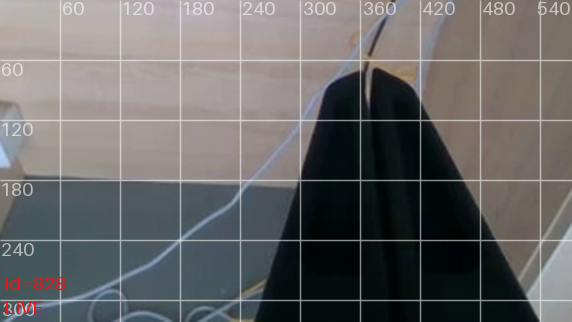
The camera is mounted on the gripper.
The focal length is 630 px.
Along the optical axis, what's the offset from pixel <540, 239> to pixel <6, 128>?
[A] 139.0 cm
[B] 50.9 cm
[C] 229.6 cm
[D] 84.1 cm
B
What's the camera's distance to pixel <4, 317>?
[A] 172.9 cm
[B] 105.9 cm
B
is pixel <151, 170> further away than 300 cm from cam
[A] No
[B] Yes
A
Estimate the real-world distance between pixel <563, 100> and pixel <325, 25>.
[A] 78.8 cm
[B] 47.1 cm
B
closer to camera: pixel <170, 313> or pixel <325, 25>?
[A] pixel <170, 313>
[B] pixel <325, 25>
B
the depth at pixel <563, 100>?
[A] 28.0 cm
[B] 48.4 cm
B
